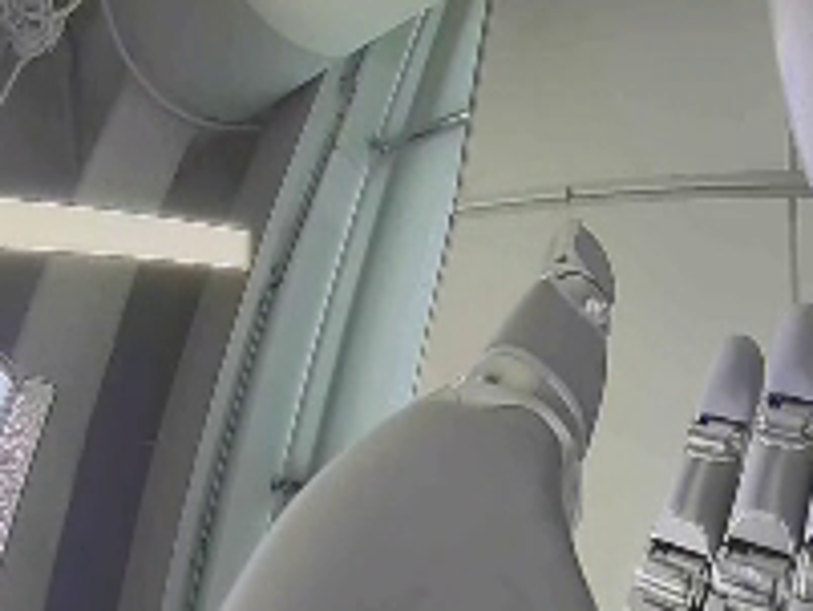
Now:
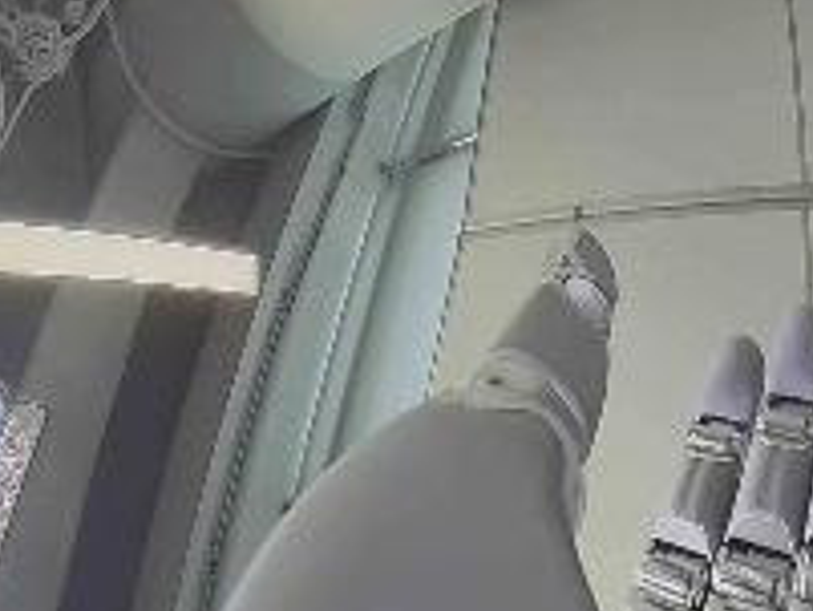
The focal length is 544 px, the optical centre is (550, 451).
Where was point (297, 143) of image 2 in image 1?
[288, 117]
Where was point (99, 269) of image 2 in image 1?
[92, 245]
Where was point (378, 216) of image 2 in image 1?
[369, 191]
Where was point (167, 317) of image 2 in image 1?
[157, 291]
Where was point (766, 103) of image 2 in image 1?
[757, 90]
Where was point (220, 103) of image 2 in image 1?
[212, 77]
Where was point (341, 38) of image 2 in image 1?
[334, 15]
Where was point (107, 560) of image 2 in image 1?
[98, 535]
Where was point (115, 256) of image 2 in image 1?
[107, 232]
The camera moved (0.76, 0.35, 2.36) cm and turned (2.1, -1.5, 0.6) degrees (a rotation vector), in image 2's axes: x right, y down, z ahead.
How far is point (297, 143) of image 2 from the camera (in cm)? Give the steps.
Same point in image 1: (288, 117)
Lens distortion: too large to triangulate
Depth by eye ≈ 172.0 cm
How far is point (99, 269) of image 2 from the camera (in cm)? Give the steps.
Same point in image 1: (92, 245)
Lens distortion: too large to triangulate
Depth by eye ≈ 103.0 cm
